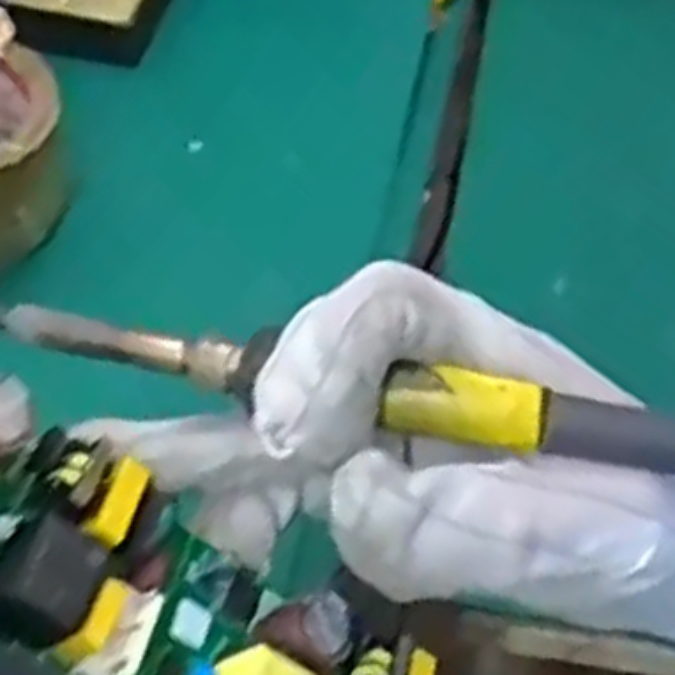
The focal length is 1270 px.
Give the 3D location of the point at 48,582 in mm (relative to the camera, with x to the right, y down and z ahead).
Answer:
(-52, 44, 237)

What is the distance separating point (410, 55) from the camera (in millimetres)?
550

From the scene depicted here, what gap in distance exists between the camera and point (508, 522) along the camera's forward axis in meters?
0.26

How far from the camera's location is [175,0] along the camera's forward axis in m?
0.57

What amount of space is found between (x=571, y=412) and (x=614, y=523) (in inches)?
0.98

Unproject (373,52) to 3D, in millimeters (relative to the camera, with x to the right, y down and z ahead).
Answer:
(16, -126, 559)

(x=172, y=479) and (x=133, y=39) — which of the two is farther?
(x=133, y=39)

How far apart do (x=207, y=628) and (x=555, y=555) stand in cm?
7.5

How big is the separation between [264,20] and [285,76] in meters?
0.04

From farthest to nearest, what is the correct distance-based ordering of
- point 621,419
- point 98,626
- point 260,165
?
point 260,165 > point 621,419 > point 98,626

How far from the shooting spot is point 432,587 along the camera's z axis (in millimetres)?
257

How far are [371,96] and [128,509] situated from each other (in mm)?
320

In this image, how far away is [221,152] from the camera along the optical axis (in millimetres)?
529

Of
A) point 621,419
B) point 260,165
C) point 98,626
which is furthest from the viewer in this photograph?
point 260,165

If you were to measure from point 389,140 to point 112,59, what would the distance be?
0.13 m

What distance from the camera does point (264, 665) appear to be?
0.26m

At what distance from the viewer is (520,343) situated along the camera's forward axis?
0.928 ft

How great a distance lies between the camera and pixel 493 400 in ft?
0.88

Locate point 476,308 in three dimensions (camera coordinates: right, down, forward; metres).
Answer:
(0.031, -0.006, 0.281)

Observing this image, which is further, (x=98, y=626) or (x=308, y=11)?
(x=308, y=11)

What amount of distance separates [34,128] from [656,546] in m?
0.28

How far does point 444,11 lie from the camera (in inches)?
22.95
